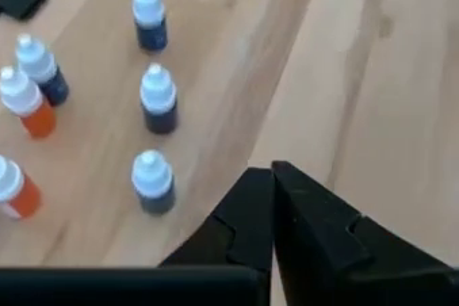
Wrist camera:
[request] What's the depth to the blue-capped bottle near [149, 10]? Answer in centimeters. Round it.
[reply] 24 cm
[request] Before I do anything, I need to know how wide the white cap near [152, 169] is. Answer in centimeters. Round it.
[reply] 2 cm
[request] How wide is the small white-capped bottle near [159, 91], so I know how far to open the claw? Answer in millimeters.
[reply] 17 mm
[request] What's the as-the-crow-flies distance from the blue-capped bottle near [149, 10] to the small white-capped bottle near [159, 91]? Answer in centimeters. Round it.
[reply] 6 cm
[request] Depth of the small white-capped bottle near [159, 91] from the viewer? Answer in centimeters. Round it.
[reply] 21 cm
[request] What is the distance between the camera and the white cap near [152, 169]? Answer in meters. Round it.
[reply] 0.19 m
